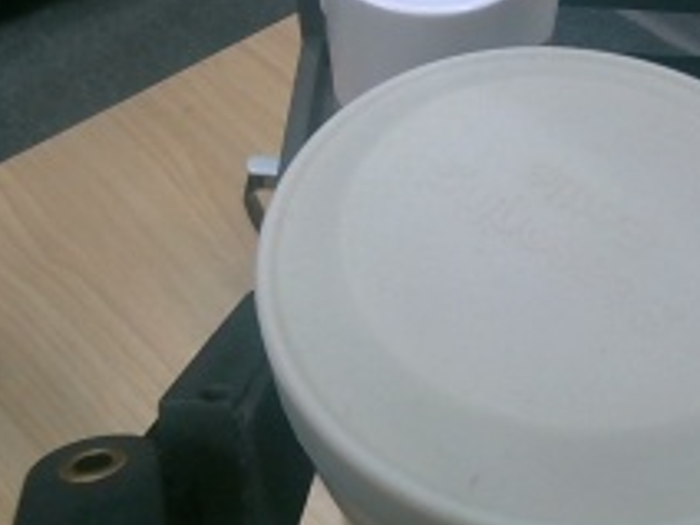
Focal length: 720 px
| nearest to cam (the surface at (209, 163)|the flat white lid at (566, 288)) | The flat white lid at (566, 288). |
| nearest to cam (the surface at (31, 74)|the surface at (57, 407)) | The surface at (57, 407). |
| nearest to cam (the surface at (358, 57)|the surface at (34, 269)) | The surface at (358, 57). |
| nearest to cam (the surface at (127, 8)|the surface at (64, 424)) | The surface at (64, 424). |
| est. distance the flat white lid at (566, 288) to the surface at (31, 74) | 157.7cm. |
